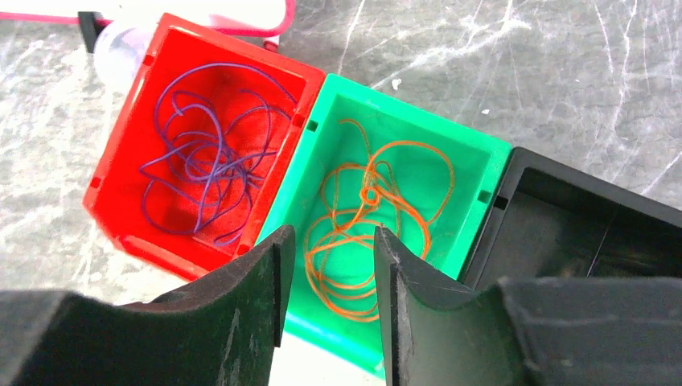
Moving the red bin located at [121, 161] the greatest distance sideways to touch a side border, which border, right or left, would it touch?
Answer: Right.
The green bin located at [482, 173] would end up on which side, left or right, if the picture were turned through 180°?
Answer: Left.
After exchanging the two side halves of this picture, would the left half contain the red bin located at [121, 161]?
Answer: No.
